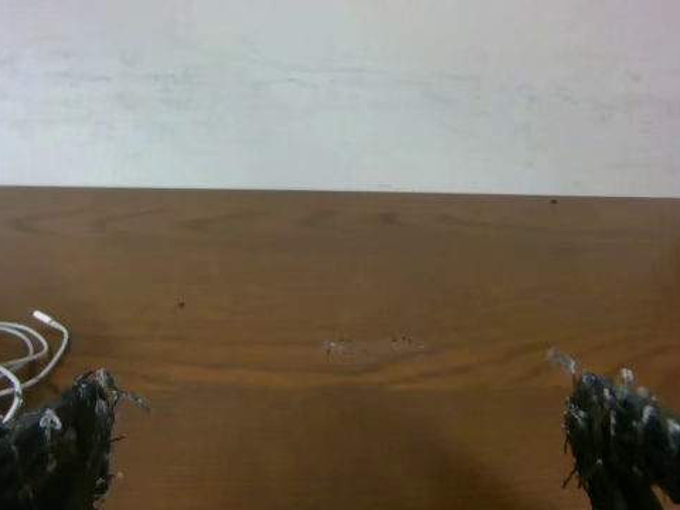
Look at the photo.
The surface at (97,340) — depth? No need to be exact. -> about 0.35 m
The surface at (495,417) — depth? No need to be exact. -> about 0.31 m
The surface at (217,374) — depth? No need to be exact. -> about 0.33 m
The surface at (506,109) — depth? No need to be exact. -> about 0.58 m
